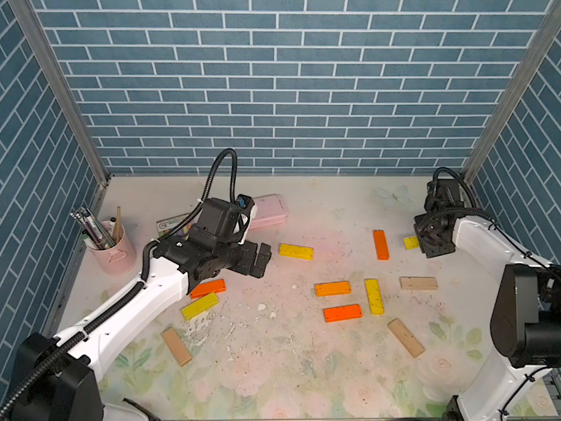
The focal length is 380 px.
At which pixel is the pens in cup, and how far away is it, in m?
(99, 236), 0.943 m
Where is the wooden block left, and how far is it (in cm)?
(179, 351), 87.7 cm
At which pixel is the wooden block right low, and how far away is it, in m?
(412, 346), 0.884 m
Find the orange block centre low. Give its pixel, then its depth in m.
(345, 311), 0.945 m
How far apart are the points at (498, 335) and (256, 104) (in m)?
0.799
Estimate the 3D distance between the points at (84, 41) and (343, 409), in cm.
103.5
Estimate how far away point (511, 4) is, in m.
0.876
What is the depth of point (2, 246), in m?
0.805
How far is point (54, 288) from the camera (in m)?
1.014
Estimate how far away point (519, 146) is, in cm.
103.4
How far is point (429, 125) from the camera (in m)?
1.135
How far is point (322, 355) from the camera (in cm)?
87.6
